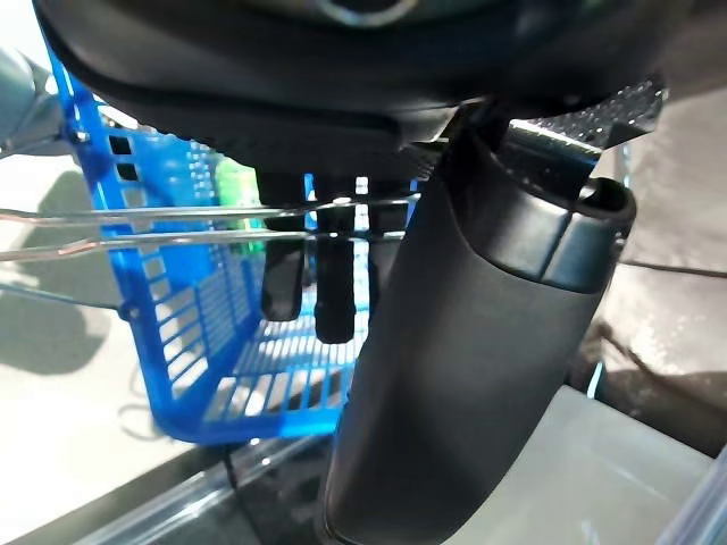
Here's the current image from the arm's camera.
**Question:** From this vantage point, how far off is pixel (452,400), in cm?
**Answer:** 10.5 cm or so.

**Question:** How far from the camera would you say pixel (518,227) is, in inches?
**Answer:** Around 3.4 in.

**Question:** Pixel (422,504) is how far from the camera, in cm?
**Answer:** About 12.6 cm.

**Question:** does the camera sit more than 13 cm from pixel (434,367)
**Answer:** no

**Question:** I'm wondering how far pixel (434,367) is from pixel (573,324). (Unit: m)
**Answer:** Approximately 0.037 m.

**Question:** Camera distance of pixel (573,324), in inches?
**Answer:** Pixel (573,324) sits about 3.7 in away.

